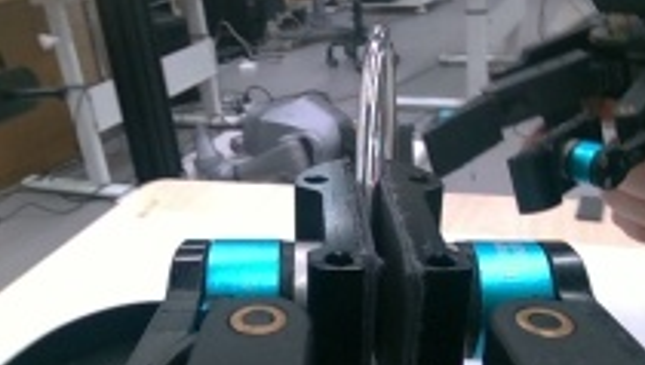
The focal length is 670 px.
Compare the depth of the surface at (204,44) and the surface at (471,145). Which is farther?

surface at (204,44)

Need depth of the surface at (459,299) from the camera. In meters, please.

0.08

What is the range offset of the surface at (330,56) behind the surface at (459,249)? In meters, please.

3.52

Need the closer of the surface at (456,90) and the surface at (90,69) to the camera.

surface at (90,69)

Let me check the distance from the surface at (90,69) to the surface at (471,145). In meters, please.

2.08

